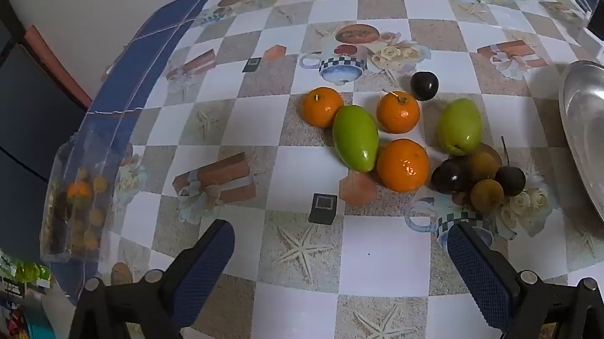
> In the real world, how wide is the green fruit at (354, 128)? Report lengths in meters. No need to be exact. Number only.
0.03
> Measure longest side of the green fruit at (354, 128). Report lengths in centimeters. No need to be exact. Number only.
5
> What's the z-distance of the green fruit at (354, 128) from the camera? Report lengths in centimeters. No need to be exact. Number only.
19
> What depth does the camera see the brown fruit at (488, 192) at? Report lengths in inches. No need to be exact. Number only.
6
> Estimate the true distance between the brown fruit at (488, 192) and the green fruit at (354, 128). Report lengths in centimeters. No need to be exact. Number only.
11
